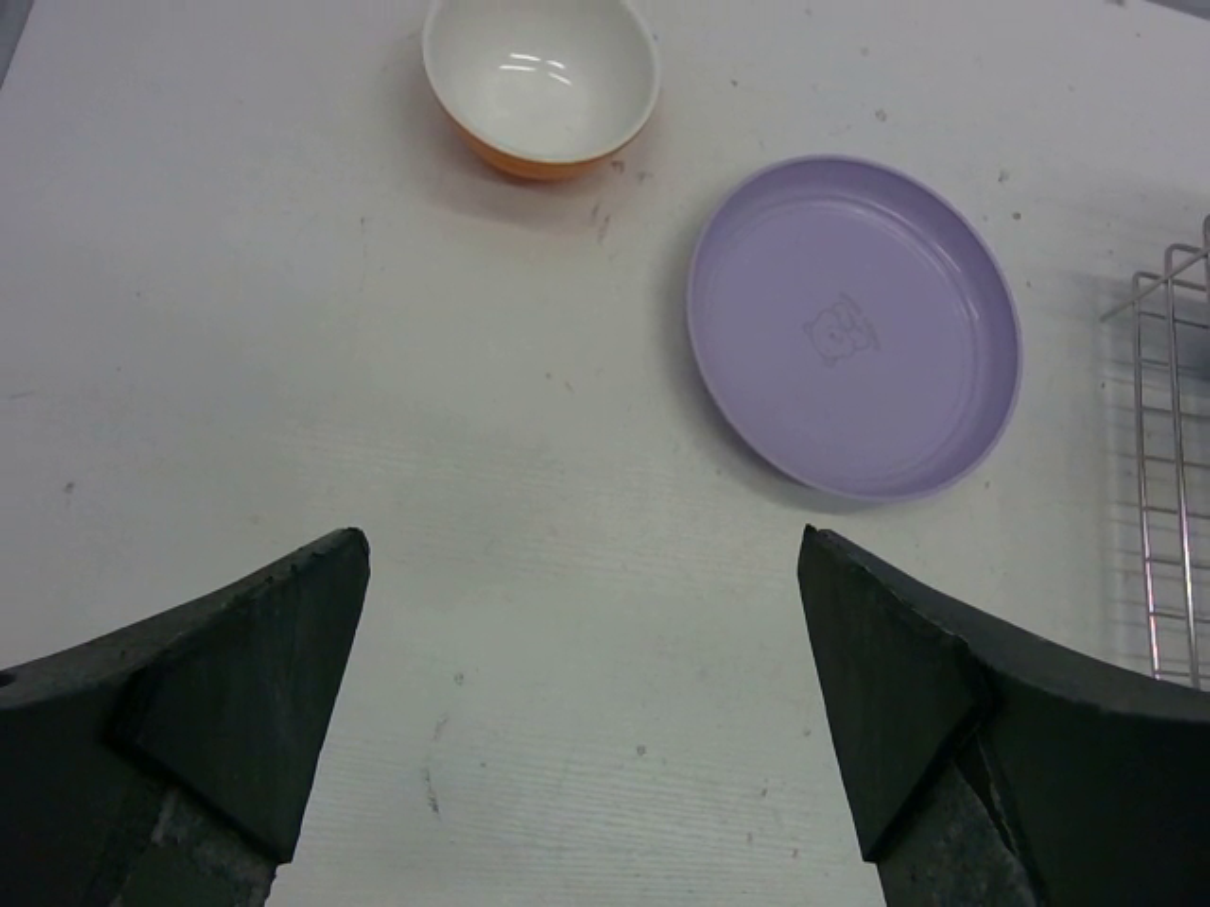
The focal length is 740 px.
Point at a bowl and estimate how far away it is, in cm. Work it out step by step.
Position in the image: (549, 84)
Opposite edges: (435, 90), (656, 90)
Span in the image = 656 − 435 = 221 px
Real span ≈ 11.1 cm
Distance from the camera = focal length × real span / span in the image = 740 × 11.1 / 221 = 37.2 cm
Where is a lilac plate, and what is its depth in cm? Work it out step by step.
Position in the image: (855, 331)
Opposite edges: (726, 202), (982, 457)
Span in the image = √((982 − 726)² + (457 − 202)²) = 361 px
Real span ≈ 19.7 cm
Distance from the camera = focal length × real span / span in the image = 740 × 19.7 / 361 = 40.4 cm
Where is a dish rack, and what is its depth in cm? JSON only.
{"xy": [1169, 301], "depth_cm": 47.2}
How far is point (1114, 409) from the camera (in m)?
0.45
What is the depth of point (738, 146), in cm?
43.5
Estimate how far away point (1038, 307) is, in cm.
45.5
